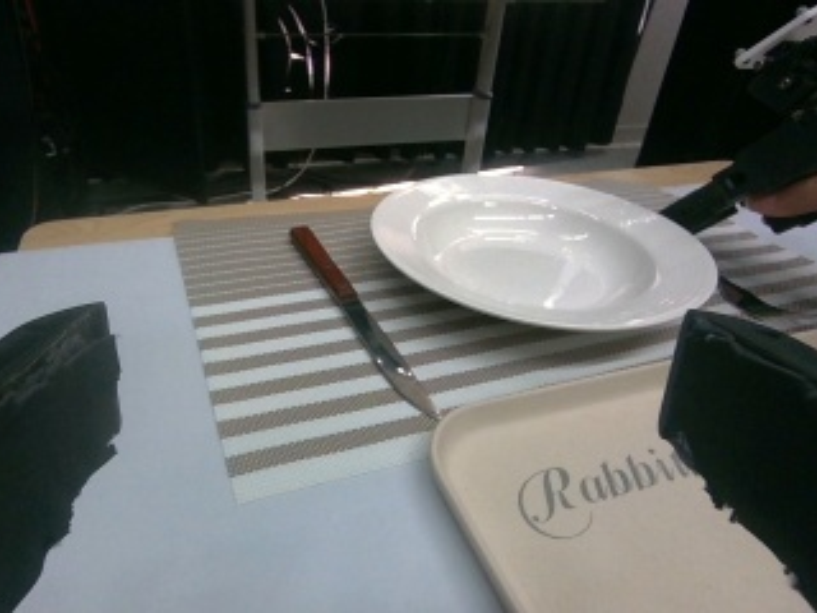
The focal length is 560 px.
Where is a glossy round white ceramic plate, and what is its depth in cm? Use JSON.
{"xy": [537, 249], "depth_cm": 40.7}
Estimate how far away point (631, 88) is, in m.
2.621
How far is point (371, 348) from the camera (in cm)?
30.7
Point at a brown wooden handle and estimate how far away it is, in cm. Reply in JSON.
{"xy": [338, 287], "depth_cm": 35.2}
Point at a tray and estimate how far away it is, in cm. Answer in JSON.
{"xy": [593, 527], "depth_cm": 21.8}
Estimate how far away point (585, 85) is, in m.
2.475
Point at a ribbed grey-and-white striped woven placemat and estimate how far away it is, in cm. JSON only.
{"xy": [315, 425], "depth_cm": 26.3}
